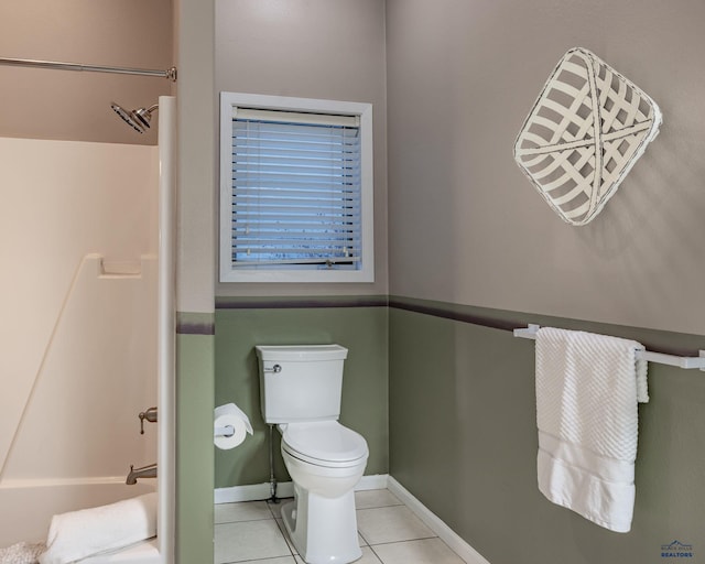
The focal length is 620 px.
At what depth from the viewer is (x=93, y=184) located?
2.93 metres

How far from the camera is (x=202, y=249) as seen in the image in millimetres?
1909

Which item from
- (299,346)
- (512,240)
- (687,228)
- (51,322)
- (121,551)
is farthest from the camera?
(299,346)

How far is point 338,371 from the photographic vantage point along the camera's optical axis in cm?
320

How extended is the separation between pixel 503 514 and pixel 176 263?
150 centimetres

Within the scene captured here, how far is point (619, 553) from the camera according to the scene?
1.75 m

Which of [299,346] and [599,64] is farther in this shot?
[299,346]

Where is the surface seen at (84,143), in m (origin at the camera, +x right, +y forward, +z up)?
(-1.27, 2.92, 0.65)

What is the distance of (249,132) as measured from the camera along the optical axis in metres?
3.36

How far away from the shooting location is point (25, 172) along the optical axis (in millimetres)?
2857

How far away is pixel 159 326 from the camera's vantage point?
1964 millimetres

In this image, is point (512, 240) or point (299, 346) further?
point (299, 346)

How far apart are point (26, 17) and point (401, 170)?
209cm

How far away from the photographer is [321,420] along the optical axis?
3.14 meters

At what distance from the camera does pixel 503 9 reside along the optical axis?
2355mm

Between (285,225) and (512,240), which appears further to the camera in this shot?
(285,225)

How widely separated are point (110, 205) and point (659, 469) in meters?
2.51

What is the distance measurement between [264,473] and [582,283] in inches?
82.9

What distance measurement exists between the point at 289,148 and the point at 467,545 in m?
2.19

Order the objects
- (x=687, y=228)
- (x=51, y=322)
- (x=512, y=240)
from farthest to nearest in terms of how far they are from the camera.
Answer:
1. (x=51, y=322)
2. (x=512, y=240)
3. (x=687, y=228)

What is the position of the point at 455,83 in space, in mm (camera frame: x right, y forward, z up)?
(453, 2725, 874)

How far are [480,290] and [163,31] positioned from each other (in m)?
2.23

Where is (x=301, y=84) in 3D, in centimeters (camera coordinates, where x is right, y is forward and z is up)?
(-28, 340, 109)
